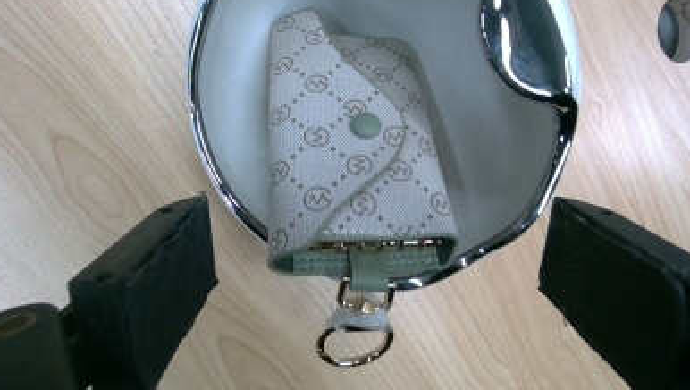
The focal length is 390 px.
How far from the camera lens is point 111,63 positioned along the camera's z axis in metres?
0.177

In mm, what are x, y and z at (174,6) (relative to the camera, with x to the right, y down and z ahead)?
(-81, -90, 181)

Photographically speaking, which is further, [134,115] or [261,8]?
[134,115]

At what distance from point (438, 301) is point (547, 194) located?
5.25 inches

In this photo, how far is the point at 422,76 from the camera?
17.2cm

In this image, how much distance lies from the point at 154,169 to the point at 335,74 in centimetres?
10.4

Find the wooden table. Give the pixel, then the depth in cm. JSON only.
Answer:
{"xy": [72, 117], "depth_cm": 17.4}

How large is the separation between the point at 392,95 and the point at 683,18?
0.279 m

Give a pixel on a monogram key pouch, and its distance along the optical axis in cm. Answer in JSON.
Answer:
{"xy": [349, 170], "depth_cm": 12.6}

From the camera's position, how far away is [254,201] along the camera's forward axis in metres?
0.138

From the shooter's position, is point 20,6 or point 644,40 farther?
point 644,40

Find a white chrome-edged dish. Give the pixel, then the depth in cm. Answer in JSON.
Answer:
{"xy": [233, 204], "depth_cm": 13.3}

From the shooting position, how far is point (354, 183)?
124 millimetres

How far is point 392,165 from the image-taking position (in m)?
0.132

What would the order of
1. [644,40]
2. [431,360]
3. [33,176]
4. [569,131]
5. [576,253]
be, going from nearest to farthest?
[576,253]
[569,131]
[33,176]
[431,360]
[644,40]

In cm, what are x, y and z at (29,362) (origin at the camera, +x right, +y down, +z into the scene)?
(-4.3, 2.3, 5.2)

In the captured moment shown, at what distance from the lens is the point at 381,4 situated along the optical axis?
6.52 inches

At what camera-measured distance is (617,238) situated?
2.87 inches

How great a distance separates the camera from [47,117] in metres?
0.171

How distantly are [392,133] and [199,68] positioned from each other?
2.61 inches
